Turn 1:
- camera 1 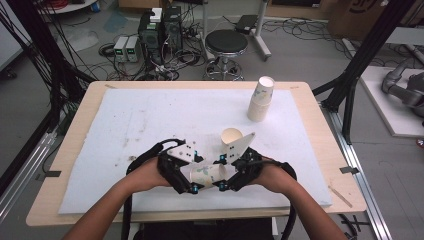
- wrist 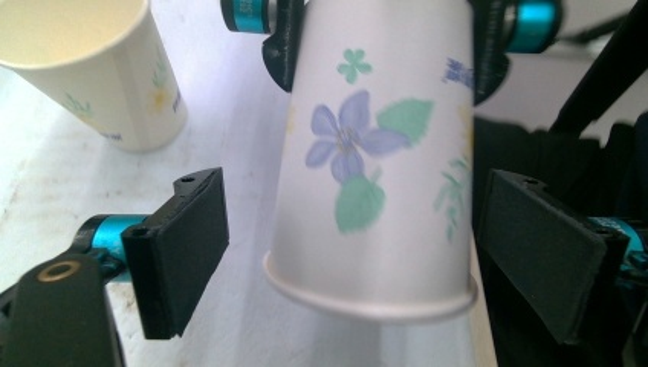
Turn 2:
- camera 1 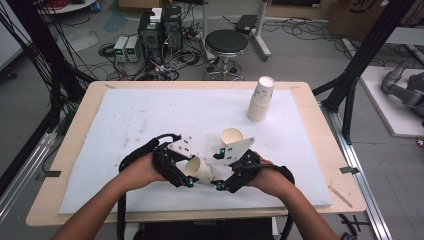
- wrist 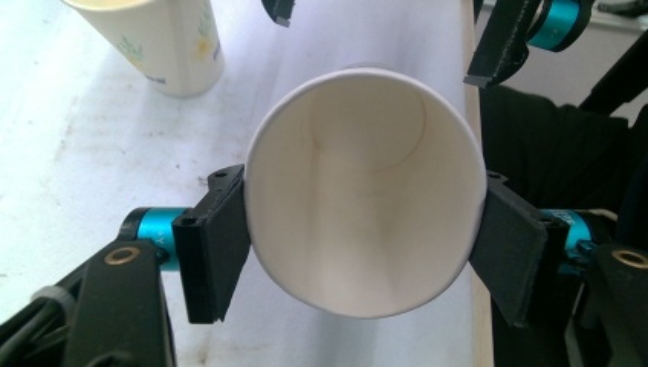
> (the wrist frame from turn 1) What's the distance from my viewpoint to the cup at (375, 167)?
8.2cm
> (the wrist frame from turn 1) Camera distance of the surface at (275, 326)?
16.7cm
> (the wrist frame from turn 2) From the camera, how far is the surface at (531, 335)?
25.8cm
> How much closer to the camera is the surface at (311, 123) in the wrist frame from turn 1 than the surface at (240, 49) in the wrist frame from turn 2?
15.2cm
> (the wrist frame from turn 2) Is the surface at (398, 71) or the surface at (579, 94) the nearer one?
the surface at (398, 71)
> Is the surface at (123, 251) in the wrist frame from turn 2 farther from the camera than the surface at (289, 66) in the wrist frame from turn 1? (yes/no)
no
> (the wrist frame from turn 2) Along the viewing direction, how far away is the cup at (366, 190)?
15.0cm
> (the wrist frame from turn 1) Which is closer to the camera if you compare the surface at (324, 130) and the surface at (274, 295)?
the surface at (324, 130)
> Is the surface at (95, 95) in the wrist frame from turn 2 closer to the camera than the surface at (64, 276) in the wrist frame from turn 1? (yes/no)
no
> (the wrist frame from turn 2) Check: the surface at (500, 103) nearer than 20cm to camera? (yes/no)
no
